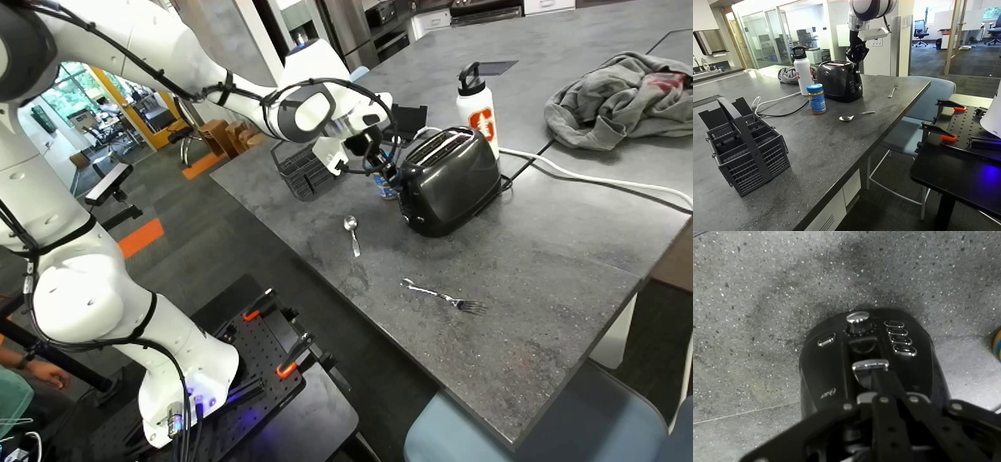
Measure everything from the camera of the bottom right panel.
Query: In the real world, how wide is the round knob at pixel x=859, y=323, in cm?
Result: approx. 2.2 cm
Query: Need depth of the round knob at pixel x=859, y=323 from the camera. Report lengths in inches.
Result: approx. 9.9 in
